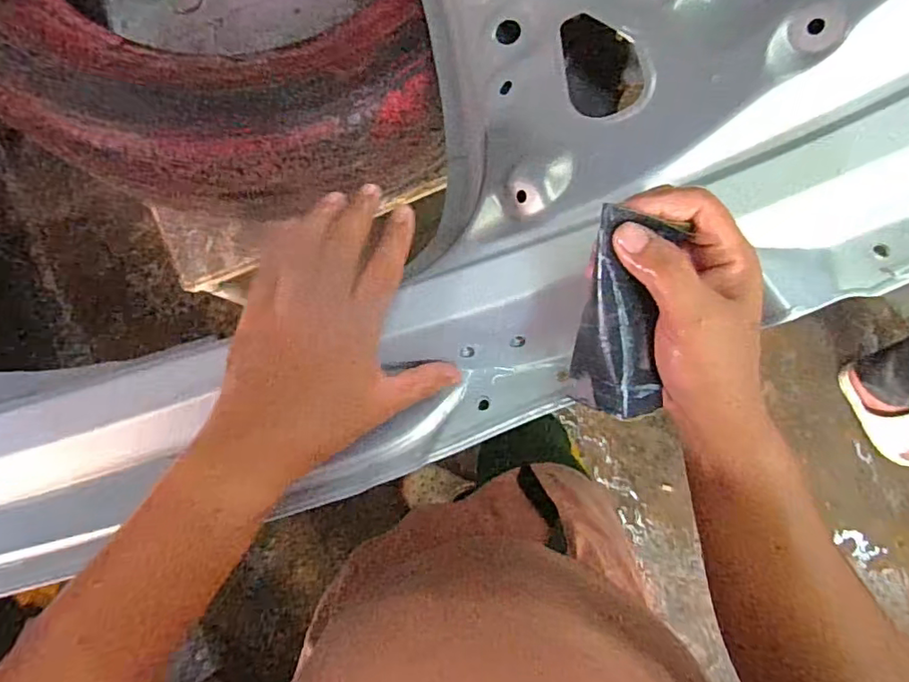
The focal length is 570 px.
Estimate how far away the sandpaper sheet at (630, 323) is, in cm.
30.0
